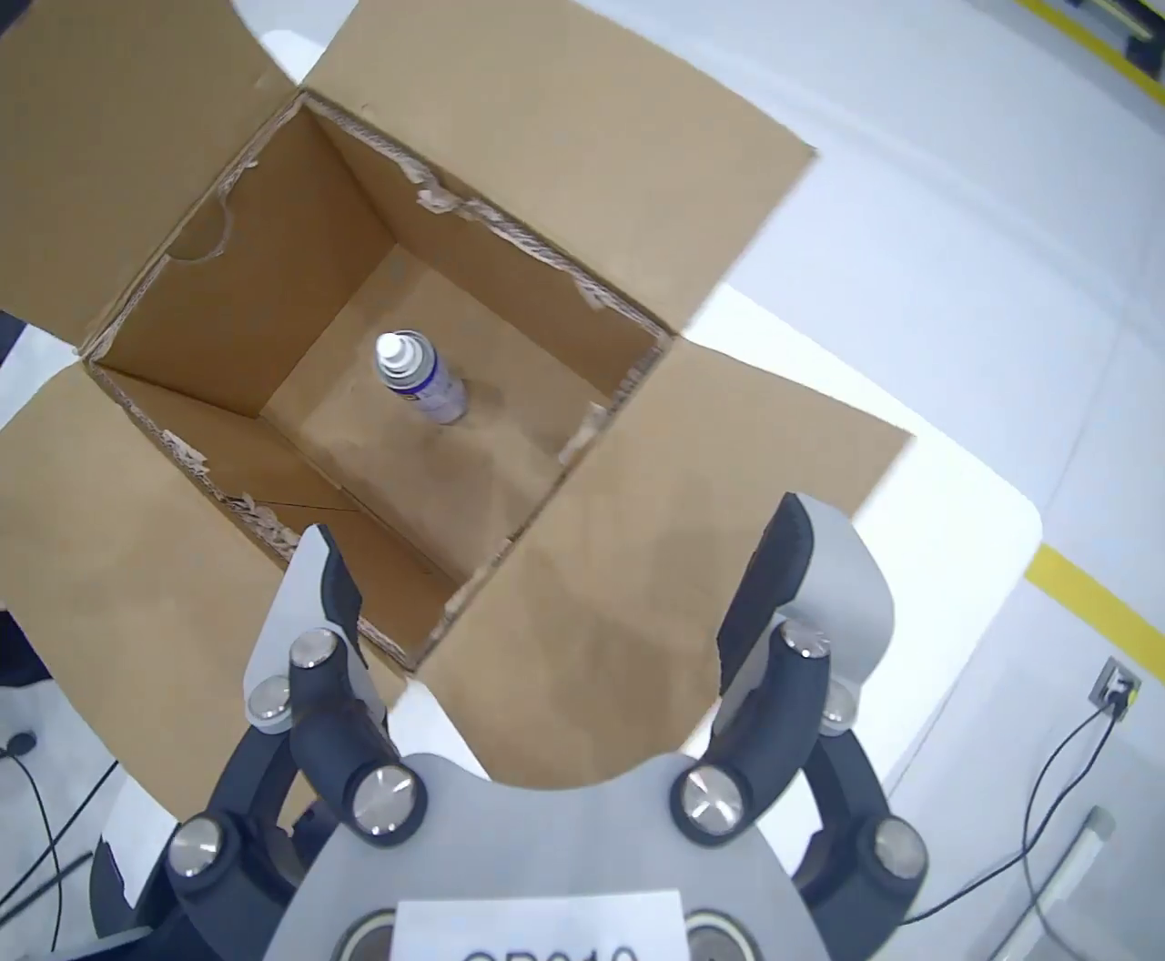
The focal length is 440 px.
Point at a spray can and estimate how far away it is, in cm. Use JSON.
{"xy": [410, 369], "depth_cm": 30.3}
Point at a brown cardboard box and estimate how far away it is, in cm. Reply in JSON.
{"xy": [515, 181], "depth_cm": 25.7}
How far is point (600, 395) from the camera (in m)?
0.400
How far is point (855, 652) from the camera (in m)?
0.076
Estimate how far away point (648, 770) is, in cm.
6.3
